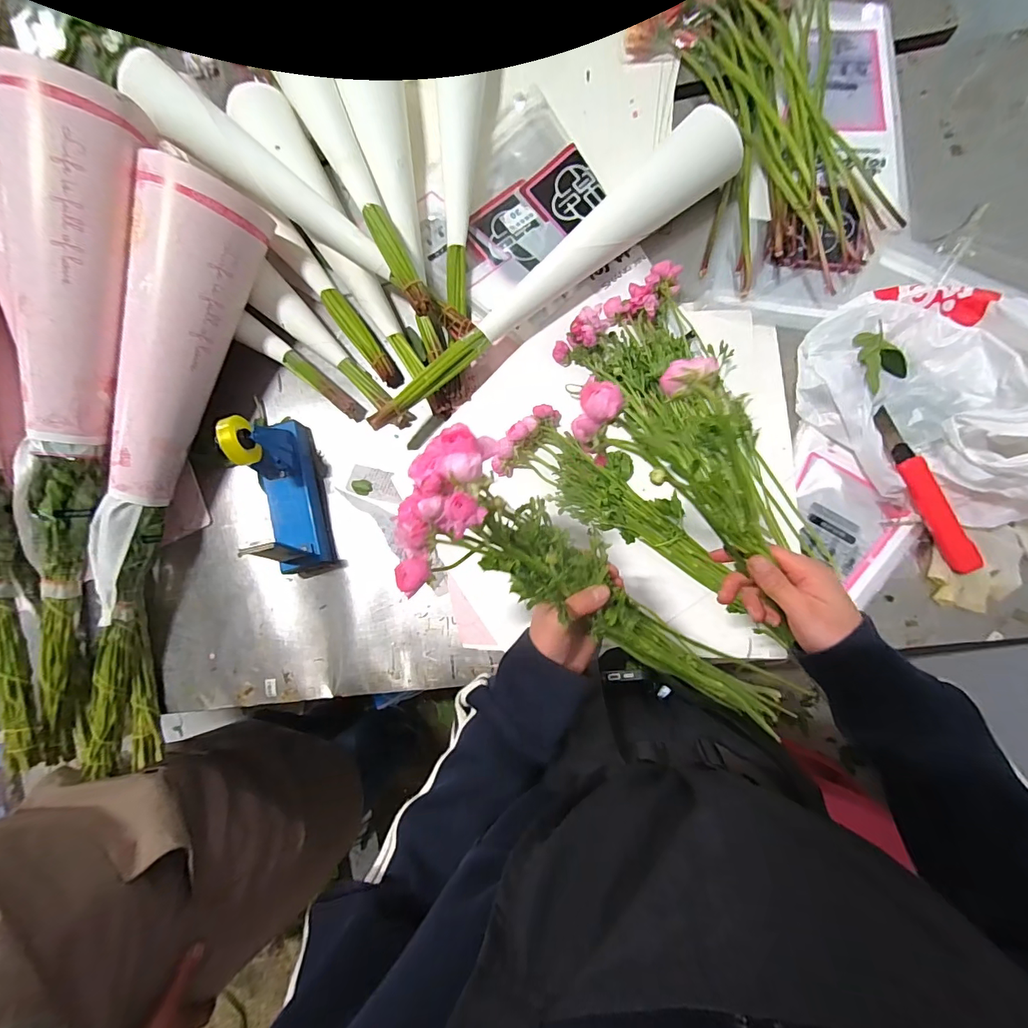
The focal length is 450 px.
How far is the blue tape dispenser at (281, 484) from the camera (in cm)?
57.1
